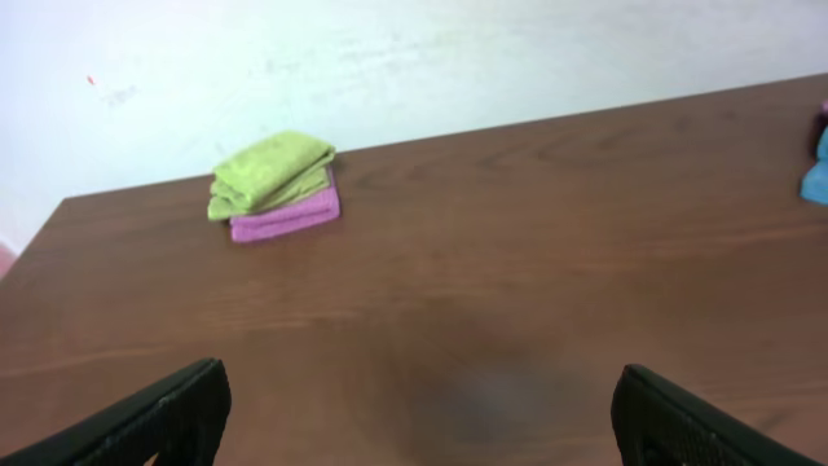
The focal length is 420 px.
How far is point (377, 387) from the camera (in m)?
0.417
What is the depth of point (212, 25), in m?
0.623
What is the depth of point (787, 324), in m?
0.415
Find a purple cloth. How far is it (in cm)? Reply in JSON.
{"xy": [315, 211], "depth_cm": 59.2}
